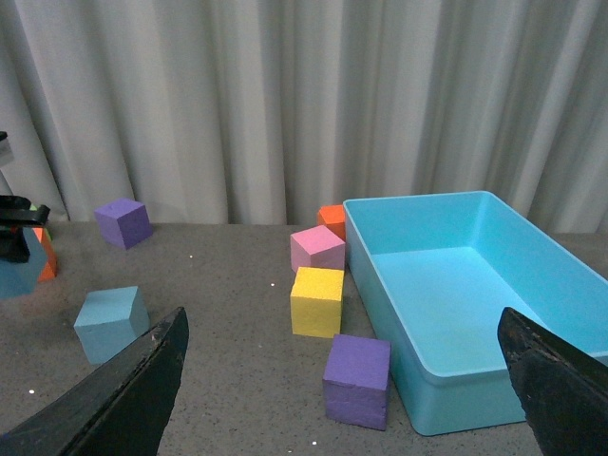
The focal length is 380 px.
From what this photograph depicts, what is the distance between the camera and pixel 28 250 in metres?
0.38

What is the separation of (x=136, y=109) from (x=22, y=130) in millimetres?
192

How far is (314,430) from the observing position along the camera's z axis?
360mm

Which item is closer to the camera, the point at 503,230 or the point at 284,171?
the point at 503,230

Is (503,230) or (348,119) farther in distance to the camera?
(348,119)

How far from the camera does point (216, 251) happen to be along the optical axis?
640mm

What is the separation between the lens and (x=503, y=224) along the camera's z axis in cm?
55.9

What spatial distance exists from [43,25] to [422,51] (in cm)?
54.9

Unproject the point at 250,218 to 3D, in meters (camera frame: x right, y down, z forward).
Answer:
(-0.104, -0.028, 0.730)

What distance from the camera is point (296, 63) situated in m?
0.62

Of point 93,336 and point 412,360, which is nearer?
point 412,360

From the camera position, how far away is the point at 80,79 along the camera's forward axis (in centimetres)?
57.7

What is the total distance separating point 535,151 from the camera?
0.64 meters

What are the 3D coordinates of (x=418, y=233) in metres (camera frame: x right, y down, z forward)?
(0.186, 0.001, 0.617)

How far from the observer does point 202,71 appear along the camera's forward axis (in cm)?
59.2

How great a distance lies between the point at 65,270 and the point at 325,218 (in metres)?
0.42

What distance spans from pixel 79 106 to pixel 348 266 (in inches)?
19.53

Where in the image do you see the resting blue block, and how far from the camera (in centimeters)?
(112, 324), 40.6 centimeters
